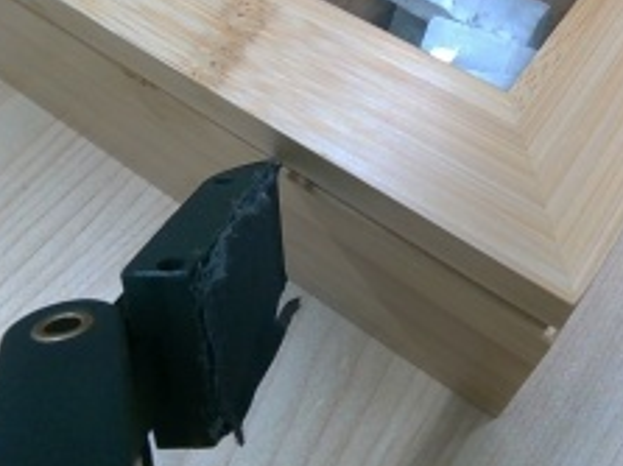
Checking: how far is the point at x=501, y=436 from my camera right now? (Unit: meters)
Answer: 0.147 m
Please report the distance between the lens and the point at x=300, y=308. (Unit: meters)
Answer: 0.170 m
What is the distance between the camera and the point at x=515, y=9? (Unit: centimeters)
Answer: 13.3 cm
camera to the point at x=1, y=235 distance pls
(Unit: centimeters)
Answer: 19.6 cm
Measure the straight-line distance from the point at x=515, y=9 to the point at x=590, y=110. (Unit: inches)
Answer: 2.4 in
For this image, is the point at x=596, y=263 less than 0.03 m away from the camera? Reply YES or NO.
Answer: NO
